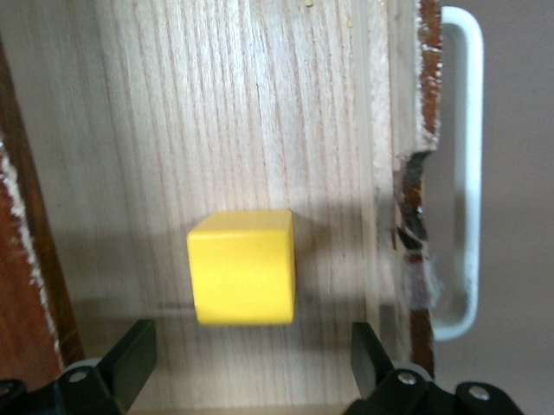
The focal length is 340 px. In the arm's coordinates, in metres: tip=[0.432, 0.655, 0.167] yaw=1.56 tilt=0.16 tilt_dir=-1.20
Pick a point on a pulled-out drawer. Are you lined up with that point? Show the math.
Pulled-out drawer: pixel (260, 130)
Going straight down, the gripper lands at: (257, 330)
Error right in the picture ≈ -0.006 m
Error up in the picture ≈ 0.099 m
Picture right, in the arm's axes = (cos(yaw), sin(yaw)) = (cos(1.56), sin(1.56)) = (0.011, 1.000)
Picture up, in the arm's axes = (-sin(yaw), cos(yaw)) = (-1.000, 0.011)
Move = error right × picture right + error up × picture up = -0.006 × (0.011, 1.000) + 0.099 × (-1.000, 0.011) = (-0.099, -0.005) m
Goal = tip + move = (0.432, 0.655) + (-0.099, -0.005) = (0.333, 0.650) m
Distance to move = √((-0.099)² + (-0.005)²) = 0.099 m
Lined up (within 0.02 m)? 0.099 ≥ 0.02, so no
